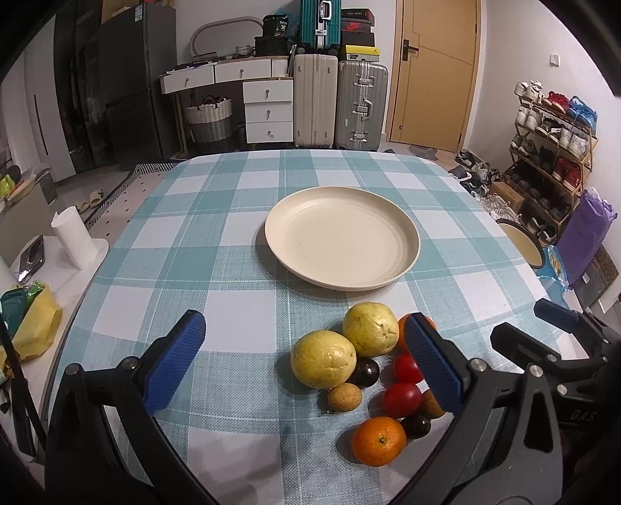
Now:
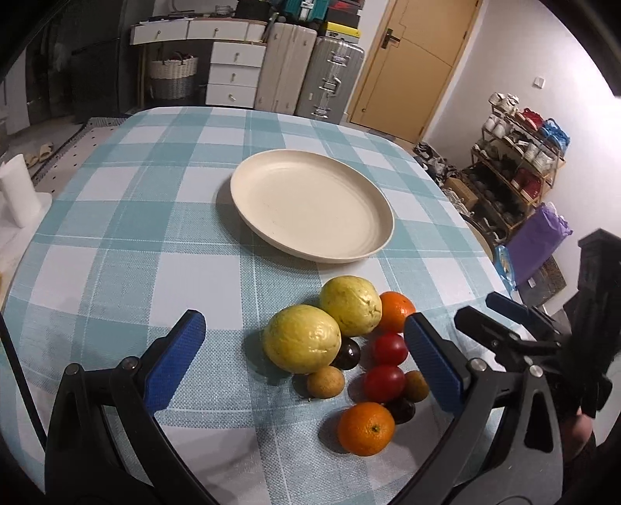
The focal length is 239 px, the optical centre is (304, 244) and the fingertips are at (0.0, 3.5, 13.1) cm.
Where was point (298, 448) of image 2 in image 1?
[316, 455]
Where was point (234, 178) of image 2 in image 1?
[268, 221]
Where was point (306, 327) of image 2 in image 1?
[321, 348]
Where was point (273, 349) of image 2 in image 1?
[295, 368]
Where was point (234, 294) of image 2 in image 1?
[269, 323]
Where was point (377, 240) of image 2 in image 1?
[404, 263]
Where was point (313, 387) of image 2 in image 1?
[331, 401]
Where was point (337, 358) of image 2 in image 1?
[355, 376]
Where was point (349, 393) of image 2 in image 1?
[369, 408]
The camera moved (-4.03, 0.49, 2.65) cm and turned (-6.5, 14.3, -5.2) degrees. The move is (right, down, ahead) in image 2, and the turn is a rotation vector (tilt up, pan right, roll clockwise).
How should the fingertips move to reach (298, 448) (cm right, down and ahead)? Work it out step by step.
In image 1: (316, 455)
Lens distortion: noticeable, but triangulation still works here
Without the rotation = (316, 455) rotated by (6.5, -14.3, 5.2) degrees = (240, 413)
Parallax in x = 240 − 298 = -58 px
Pixels from centre = 240 − 304 = -64 px
Depth = (focal length × move right − pixels from centre × move ahead) / parallax = (239 × (-4.03) − (-64) × 2.65) / (-58) = (-963.17 − (-169.6)) / (-58) = -793.57 / (-58) = 13.7 cm
Right of the camera ≈ -0.5 cm
Down from the camera ≈ 16.0 cm
Offset = (right, down, depth) − fingertips = (-0.5, 16.0, 13.7) − (0.0, 3.5, 13.1) = (-0.5, 12.5, 0.6) cm
Is that point where the fingertips would close? no
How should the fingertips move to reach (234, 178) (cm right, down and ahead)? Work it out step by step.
In image 1: (268, 221)
Lens distortion: too large to triangulate
Estimated depth ≈ 27.8 cm
Right of the camera ≈ -8.7 cm
Down from the camera ≈ -8.1 cm
Offset = (right, down, depth) − fingertips = (-8.7, -8.1, 27.8) − (0.0, 3.5, 13.1) = (-8.7, -11.6, 14.7) cm
Is that point where the fingertips would close? no
